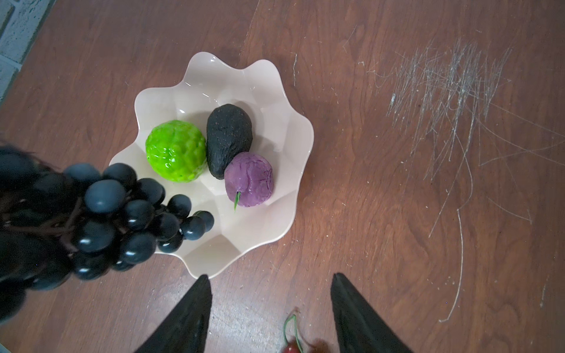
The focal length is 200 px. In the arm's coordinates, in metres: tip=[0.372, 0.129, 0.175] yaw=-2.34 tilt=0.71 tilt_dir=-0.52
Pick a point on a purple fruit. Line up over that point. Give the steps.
Purple fruit: at (248, 174)
Where the gripper would land: (296, 243)
Error right in the image: about -0.045 m
Error up in the image: about 0.072 m
Image right, in the arm's axes = (cos(yaw), sin(yaw)) = (cos(-2.34), sin(-2.34)) = (-0.696, -0.718)
Image up, in the arm's axes = (-sin(yaw), cos(yaw)) = (0.718, -0.696)
Move = error right * image right + error up * image up = -0.045 * (-0.696, -0.718) + 0.072 * (0.718, -0.696) = (0.083, -0.018) m
New position = tip + move = (0.372, 0.129) + (0.083, -0.018) = (0.455, 0.111) m
Distance to move = sqrt(0.083^2 + (-0.018)^2) = 0.085 m
Lined up before moving (within 0.02 m)? 0.085 >= 0.02, so no
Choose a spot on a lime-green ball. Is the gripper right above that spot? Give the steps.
Lime-green ball: at (175, 143)
Where the gripper would land: (296, 243)
Error right in the image: about -0.130 m
Error up in the image: about 0.108 m
Image right, in the arm's axes = (cos(yaw), sin(yaw)) = (cos(-2.34), sin(-2.34)) = (-0.696, -0.718)
Image up, in the arm's axes = (-sin(yaw), cos(yaw)) = (0.718, -0.696)
Move = error right * image right + error up * image up = -0.130 * (-0.696, -0.718) + 0.108 * (0.718, -0.696) = (0.168, 0.018) m
New position = tip + move = (0.372, 0.129) + (0.168, 0.018) = (0.540, 0.147) m
Distance to move = sqrt(0.168^2 + 0.018^2) = 0.169 m
Lined up (within 0.02 m)? 0.169 >= 0.02, so no
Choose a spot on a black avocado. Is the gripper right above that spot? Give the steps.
Black avocado: at (228, 126)
Where the gripper would land: (296, 243)
Error right in the image: about -0.075 m
Error up in the image: about 0.131 m
Image right, in the arm's axes = (cos(yaw), sin(yaw)) = (cos(-2.34), sin(-2.34)) = (-0.696, -0.718)
Image up, in the arm's axes = (-sin(yaw), cos(yaw)) = (0.718, -0.696)
Move = error right * image right + error up * image up = -0.075 * (-0.696, -0.718) + 0.131 * (0.718, -0.696) = (0.146, -0.037) m
New position = tip + move = (0.372, 0.129) + (0.146, -0.037) = (0.518, 0.092) m
Distance to move = sqrt(0.146^2 + (-0.037)^2) = 0.151 m
Lined up (within 0.02 m)? 0.151 >= 0.02, so no
